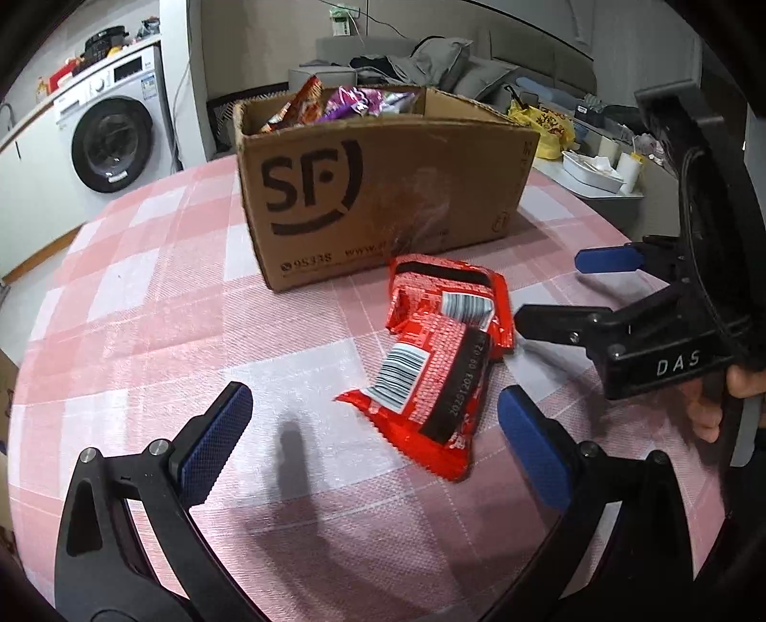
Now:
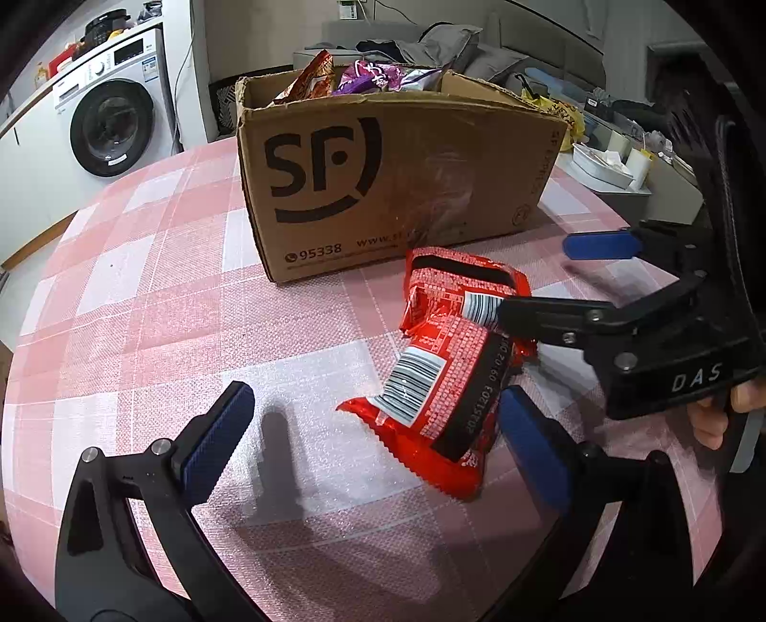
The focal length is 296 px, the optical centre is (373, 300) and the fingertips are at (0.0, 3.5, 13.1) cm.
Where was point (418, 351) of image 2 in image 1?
[404, 346]
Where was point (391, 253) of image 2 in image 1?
[378, 261]
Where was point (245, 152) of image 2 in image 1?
[244, 174]
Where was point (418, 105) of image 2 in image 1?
[394, 127]
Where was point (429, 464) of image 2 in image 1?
[418, 447]
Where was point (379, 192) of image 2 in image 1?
[364, 206]
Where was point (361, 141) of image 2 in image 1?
[345, 162]
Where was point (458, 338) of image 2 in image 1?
[439, 332]
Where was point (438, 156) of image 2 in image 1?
[416, 172]
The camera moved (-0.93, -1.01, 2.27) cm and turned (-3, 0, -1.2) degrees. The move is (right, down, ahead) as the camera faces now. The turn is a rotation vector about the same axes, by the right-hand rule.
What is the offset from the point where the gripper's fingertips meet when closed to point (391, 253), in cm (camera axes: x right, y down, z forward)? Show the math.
In image 1: (378, 261)
Lens distortion: small
With the camera's turn undone = (378, 261) rotated by (3, 0, 1.2) degrees = (379, 245)
Parallax in x = 379 - 391 = -12 px
Pixels from centre = 379 - 373 = 6 px
Depth = (focal length * move right - pixels from centre * move ahead) / parallax = (296 * (-0.93) - 6 * 2.27) / (-12) = (-275.28 - 13.62) / (-12) = -288.9 / (-12) = 24.1 cm
Right of the camera = (x - centre x) * depth / focal length = (391 - 373) * 24.1 / 296 = 1.5 cm
Down from the camera = (y - centre y) * depth / focal length = (253 - 300) * 24.1 / 296 = -3.8 cm
From the fingertips = (right, down, depth) - fingertips = (1.5, -3.8, 24.1) - (0.0, 3.5, 13.1) = (1.5, -7.3, 11.0) cm
Between the fingers? no
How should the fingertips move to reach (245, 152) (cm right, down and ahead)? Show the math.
In image 1: (244, 174)
Lens distortion: too large to triangulate
Depth ≈ 13.5 cm
Right of the camera ≈ -6.9 cm
Down from the camera ≈ -8.0 cm
From the fingertips = (right, down, depth) - fingertips = (-6.9, -8.0, 13.5) - (0.0, 3.5, 13.1) = (-6.9, -11.5, 0.4) cm
Between the fingers? no
